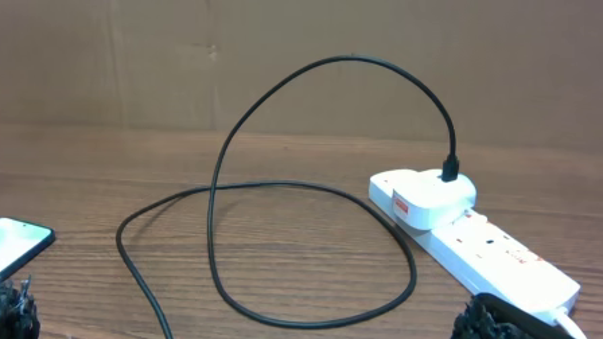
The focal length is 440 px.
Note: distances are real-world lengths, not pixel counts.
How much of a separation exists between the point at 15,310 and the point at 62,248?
0.355 m

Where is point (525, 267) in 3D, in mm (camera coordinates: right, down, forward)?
(170, 74, 355)

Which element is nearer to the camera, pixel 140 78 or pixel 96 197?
pixel 96 197

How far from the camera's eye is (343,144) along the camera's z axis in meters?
0.610

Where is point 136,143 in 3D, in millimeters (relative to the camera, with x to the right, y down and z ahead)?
(-234, -37, 597)

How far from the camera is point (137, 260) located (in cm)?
38.1

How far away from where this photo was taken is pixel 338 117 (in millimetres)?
623

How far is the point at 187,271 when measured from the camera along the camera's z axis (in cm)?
37.3

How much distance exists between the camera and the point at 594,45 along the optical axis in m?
0.562

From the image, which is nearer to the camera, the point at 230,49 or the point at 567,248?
the point at 567,248

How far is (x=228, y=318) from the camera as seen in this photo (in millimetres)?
329

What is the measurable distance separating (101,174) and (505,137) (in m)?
0.534

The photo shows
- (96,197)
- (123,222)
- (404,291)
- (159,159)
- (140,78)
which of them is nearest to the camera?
(404,291)

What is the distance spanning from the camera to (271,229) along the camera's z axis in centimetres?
43.0

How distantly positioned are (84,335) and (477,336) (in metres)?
0.300

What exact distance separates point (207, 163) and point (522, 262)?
1.175 feet

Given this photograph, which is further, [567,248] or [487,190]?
[487,190]

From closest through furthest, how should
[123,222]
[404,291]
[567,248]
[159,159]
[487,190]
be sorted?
[404,291] < [123,222] < [567,248] < [487,190] < [159,159]

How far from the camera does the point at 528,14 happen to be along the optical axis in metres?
0.550

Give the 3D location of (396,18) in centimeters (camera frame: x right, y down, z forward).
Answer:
(11.9, -19.2, 56.1)

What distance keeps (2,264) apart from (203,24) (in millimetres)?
380

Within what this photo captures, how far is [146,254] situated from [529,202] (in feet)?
1.301

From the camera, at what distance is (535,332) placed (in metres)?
0.080
